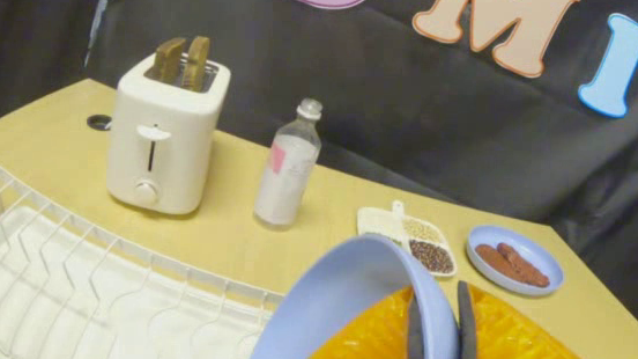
From the camera's point of view, is the spot at pixel x=446, y=262 or the spot at pixel x=313, y=5 farther away?
Answer:
The spot at pixel x=313, y=5.
Between the spot at pixel x=338, y=347 and the spot at pixel x=313, y=133, what's the distance?
Answer:
16.5 in.
I'd like the distance from the camera to the spot at pixel x=445, y=278.
Answer:
21.2 in.
What distance is the spot at pixel x=313, y=133 from the camera at?
Answer:
19.8 in.
the spot at pixel x=338, y=347 or the spot at pixel x=253, y=211 nearer to camera
Answer:
The spot at pixel x=338, y=347.
How far away does the spot at pixel x=362, y=185 sit from the point where this was shot?
Answer:
28.9 in.
